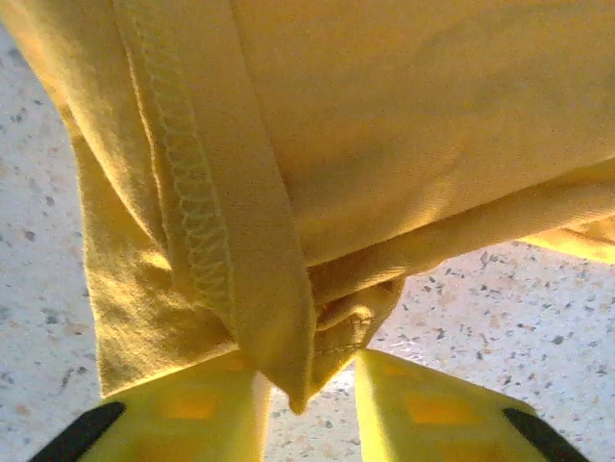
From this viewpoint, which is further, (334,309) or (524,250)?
(524,250)

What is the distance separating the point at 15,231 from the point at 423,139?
9.9 cm

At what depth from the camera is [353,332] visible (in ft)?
0.304

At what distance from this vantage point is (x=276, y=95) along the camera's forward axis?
8.4 cm

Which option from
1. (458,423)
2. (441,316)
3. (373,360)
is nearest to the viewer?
(458,423)

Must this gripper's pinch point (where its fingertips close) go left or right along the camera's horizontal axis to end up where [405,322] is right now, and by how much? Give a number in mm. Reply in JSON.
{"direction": "right", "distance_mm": 28}

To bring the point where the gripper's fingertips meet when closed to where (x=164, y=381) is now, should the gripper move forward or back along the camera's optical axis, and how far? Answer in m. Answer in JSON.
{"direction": "back", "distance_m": 0.021}

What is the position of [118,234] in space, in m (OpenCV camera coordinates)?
(-0.043, 0.001, 0.084)

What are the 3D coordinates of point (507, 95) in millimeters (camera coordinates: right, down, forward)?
(49, -33, 91)

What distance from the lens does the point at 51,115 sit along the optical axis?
0.287 feet

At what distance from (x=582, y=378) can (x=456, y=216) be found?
91 millimetres

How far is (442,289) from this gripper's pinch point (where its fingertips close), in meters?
0.049

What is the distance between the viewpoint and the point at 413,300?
11.3 centimetres

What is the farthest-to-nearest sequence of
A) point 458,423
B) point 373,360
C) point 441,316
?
point 441,316, point 373,360, point 458,423

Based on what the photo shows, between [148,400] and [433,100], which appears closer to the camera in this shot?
[148,400]

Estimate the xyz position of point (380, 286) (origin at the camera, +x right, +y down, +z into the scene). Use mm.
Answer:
(18, 14, 94)

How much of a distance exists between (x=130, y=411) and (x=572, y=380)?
0.142m

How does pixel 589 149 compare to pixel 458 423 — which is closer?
pixel 458 423

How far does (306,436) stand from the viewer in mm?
111

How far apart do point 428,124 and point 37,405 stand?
0.120m

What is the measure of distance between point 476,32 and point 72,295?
0.120 meters

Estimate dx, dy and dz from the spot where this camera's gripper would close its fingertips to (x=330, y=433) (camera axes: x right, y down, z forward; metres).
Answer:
(0.006, 0.027, 0.020)

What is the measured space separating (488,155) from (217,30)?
6.8 centimetres

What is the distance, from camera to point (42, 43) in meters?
0.075

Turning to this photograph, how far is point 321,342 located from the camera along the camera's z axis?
3.55 inches

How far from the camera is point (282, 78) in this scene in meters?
0.084

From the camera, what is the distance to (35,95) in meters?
0.086
